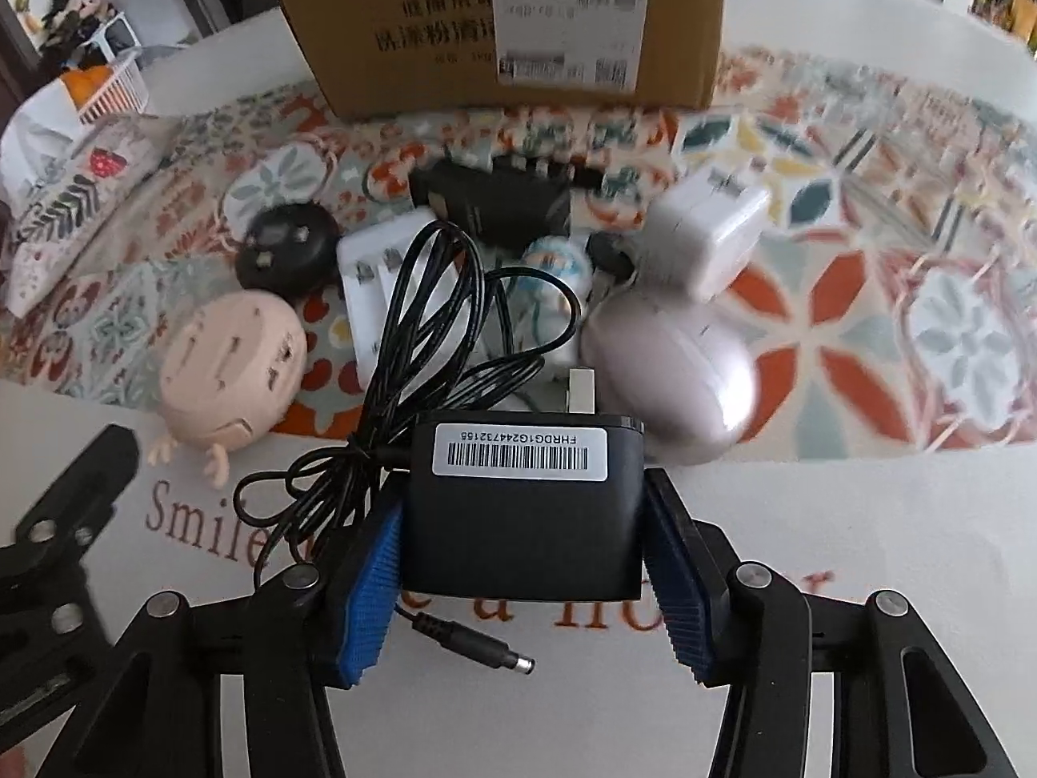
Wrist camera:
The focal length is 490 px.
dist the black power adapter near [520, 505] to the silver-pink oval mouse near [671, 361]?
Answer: 0.068 meters
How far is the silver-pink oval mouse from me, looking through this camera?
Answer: 0.142 meters
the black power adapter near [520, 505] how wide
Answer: 0.050 meters
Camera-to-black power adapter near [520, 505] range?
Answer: 0.099 meters
